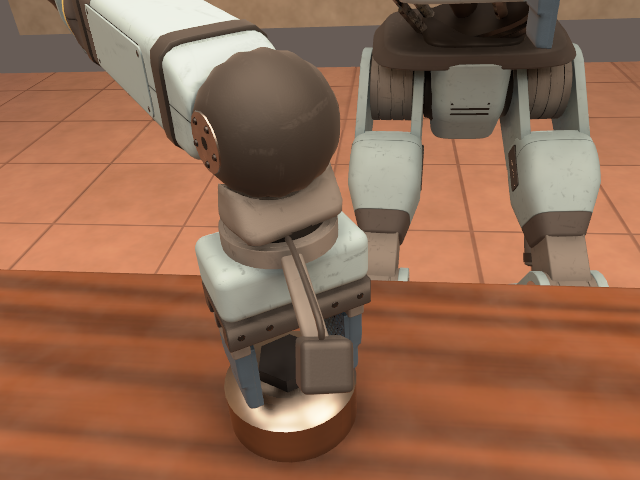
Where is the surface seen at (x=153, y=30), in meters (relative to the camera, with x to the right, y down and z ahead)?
(-0.095, -0.120, 0.317)

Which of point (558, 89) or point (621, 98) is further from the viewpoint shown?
point (621, 98)

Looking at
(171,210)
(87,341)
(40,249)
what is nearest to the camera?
(87,341)

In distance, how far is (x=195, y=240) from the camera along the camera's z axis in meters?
2.082

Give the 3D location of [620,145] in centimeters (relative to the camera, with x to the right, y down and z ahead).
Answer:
(138.9, -43.7, 256.2)

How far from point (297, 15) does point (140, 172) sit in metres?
2.795

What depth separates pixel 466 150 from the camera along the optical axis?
8.544ft

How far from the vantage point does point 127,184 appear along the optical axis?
2.497 metres

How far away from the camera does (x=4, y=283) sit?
596 mm

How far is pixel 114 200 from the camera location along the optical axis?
2378 millimetres

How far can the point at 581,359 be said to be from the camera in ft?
1.521

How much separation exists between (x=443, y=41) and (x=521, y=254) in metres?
1.086

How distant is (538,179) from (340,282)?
0.766 meters

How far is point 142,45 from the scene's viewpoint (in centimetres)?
31.9

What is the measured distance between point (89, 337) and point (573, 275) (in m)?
0.802

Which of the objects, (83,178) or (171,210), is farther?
(83,178)

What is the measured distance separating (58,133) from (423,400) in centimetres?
311.4

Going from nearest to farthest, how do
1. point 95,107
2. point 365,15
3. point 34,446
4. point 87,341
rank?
point 34,446, point 87,341, point 95,107, point 365,15

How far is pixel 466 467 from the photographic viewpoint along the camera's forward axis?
1.269ft

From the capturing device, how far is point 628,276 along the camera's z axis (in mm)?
1772

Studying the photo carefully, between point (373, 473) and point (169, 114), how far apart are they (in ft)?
0.900

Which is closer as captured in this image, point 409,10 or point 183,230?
point 409,10

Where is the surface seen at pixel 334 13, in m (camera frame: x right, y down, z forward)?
(0.124, -1.934, 4.734)
